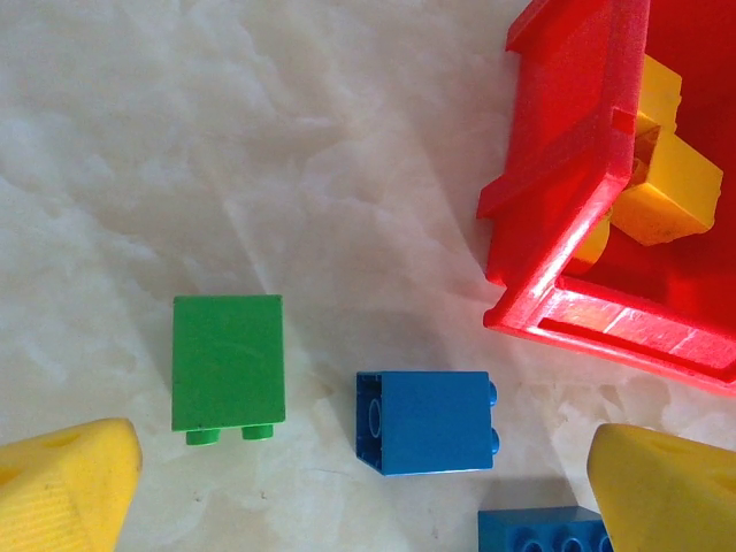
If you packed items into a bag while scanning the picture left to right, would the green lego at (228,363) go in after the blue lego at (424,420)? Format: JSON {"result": "no"}
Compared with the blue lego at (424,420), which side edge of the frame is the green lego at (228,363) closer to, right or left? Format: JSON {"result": "left"}
